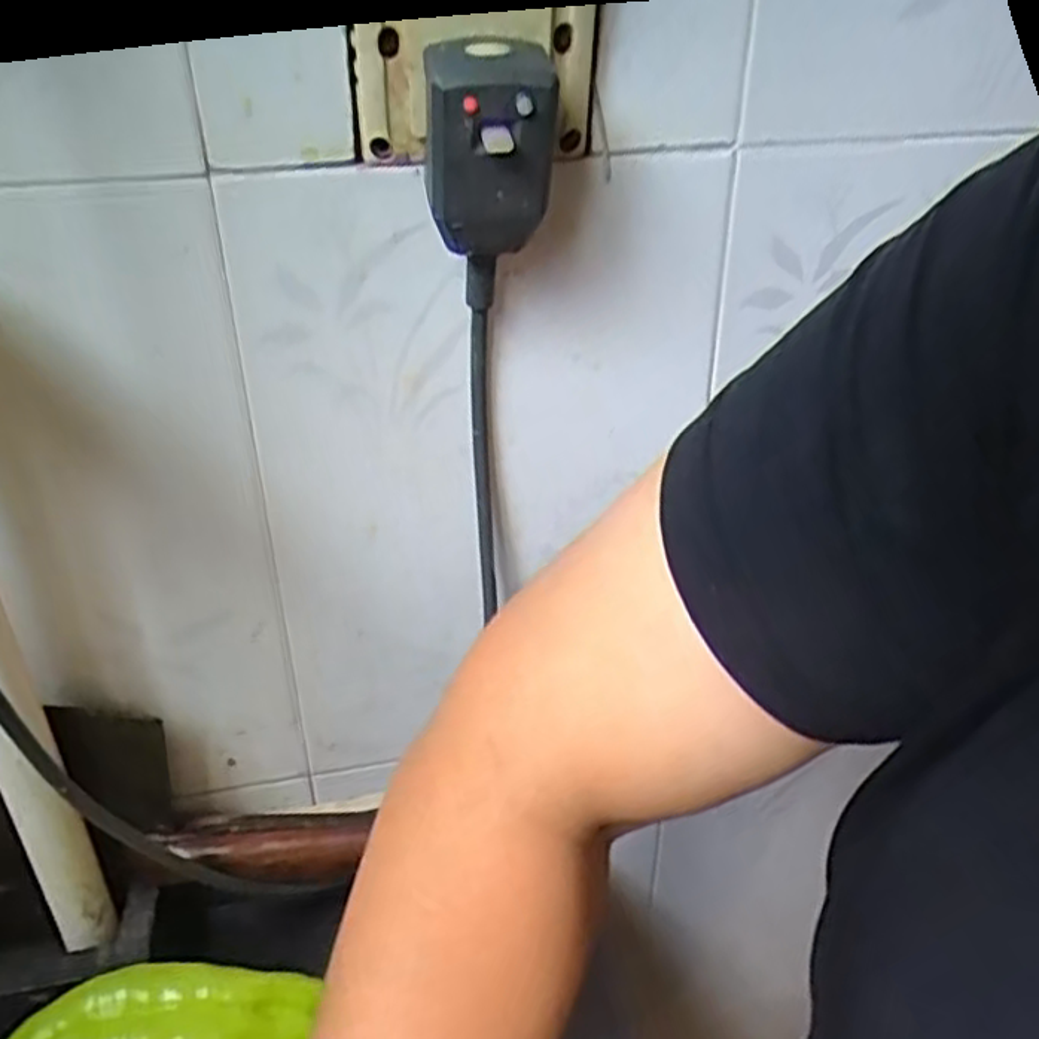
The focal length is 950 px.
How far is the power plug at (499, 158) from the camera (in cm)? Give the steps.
Endpoints: (483, 38), (483, 311)
Real size: about 9.4 cm
Size in the image = 311 - 38 = 273 px
Depth = focal length * real size / size in the image = 950 * 9.4 / 273 = 32.7 cm
